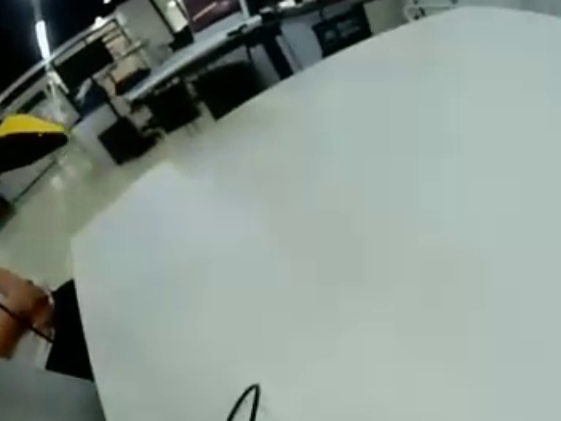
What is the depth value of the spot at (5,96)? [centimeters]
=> 399.1
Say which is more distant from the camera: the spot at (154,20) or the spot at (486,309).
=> spot at (154,20)
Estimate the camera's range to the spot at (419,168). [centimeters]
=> 23.1
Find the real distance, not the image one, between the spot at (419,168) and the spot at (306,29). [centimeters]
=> 192.9
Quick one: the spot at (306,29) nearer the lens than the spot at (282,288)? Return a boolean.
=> false
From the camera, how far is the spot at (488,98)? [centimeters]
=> 28.3
